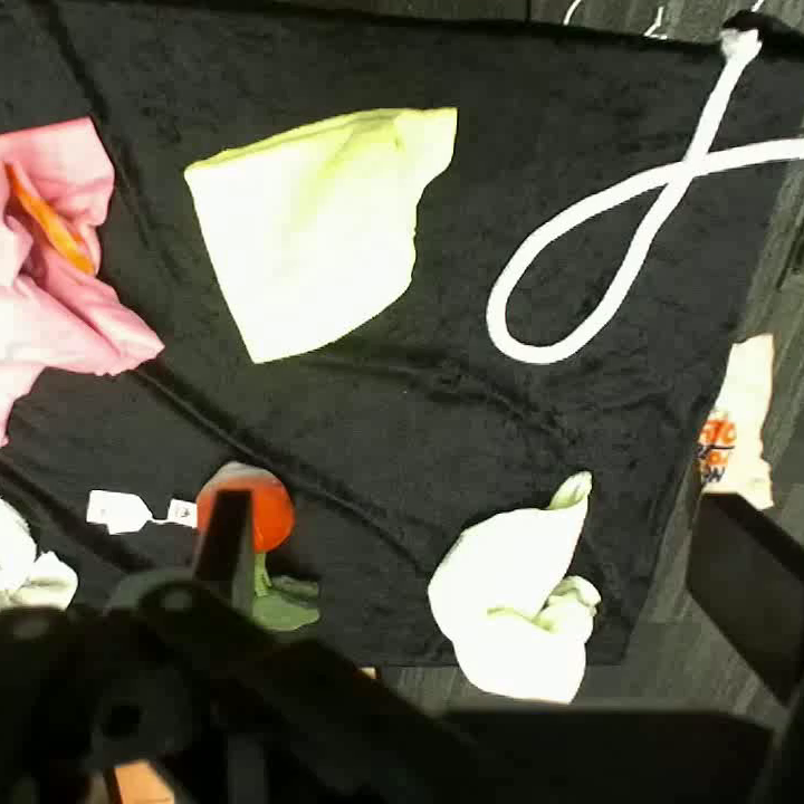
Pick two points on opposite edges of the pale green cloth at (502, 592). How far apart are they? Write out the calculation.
Real span ≈ 16.2 cm
Edge pixels: (428, 597), (593, 586)
Span in pixels = √((593 - 428)² + (597 - 586)²) = 165 px
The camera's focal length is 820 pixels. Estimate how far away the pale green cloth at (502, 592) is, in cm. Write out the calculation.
Distance from the camera = focal length · real span / span in pixels = 820 · 16.2 / 165 = 80.5 cm
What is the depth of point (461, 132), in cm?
60.1
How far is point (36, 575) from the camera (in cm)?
71.9
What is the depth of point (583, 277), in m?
0.665
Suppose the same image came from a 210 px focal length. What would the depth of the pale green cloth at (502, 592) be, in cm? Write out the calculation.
Distance from the camera = focal length · real span / span in pixels = 210 · 16.2 / 165 = 20.6 cm
